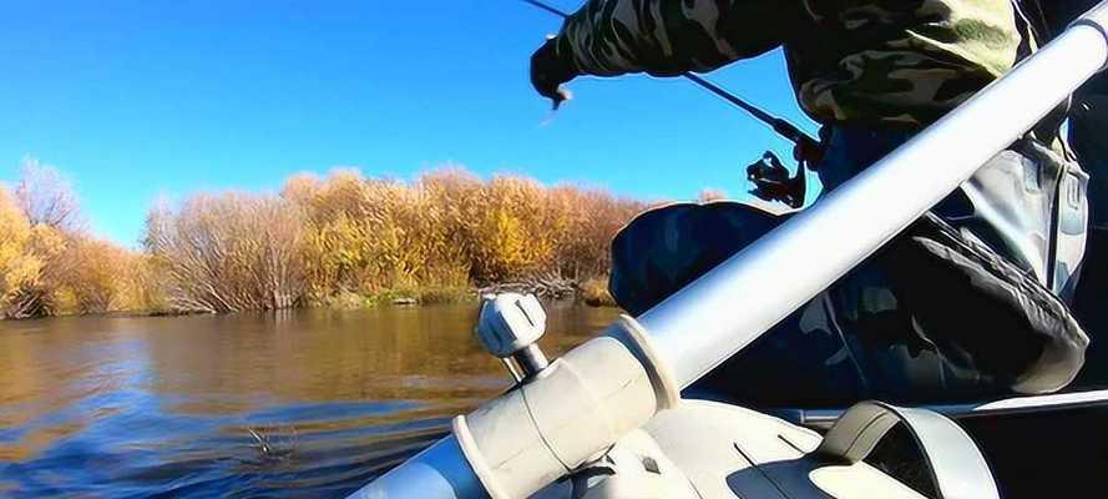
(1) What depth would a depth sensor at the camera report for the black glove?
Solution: 2.01 m.
